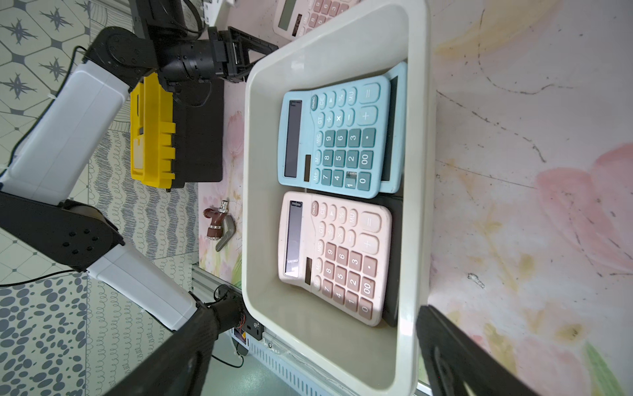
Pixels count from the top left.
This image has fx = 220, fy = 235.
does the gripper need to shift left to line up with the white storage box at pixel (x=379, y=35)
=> no
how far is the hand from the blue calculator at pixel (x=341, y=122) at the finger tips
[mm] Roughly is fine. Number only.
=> 207
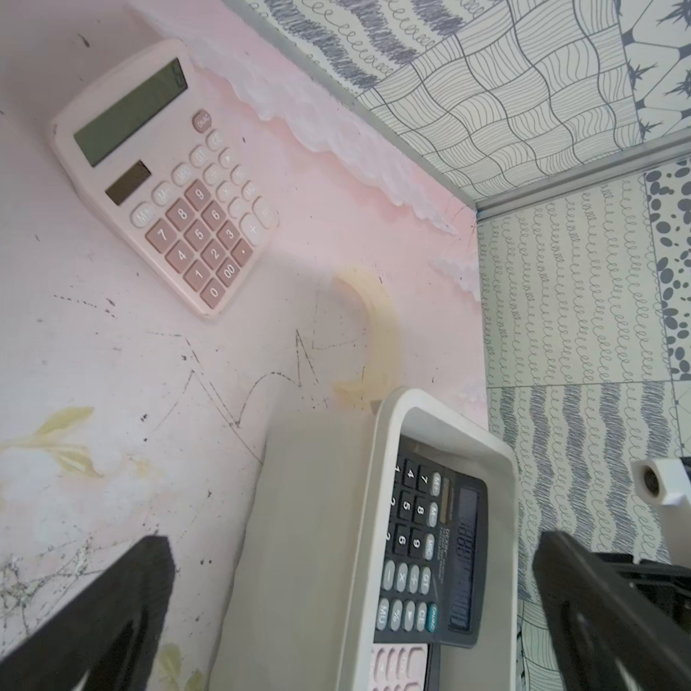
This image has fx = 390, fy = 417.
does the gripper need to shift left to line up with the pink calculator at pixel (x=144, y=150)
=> yes
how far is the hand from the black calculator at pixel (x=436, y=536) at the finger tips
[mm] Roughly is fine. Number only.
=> 242
